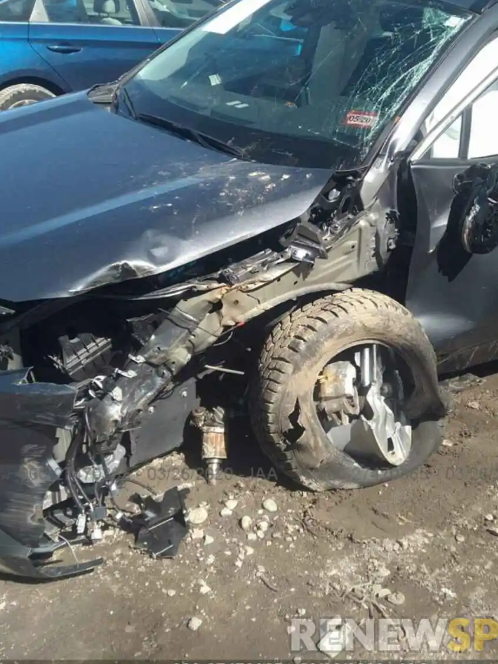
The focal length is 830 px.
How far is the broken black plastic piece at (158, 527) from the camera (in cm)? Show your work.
Endpoints: (170, 488), (169, 558)
True span ≈ 24.8 cm
Span in the image = √((170 − 169)² + (558 − 488)²) = 70 px
Distance from the camera = focal length × true span / span in the image = 830 × 24.8 / 70 = 294.1 cm
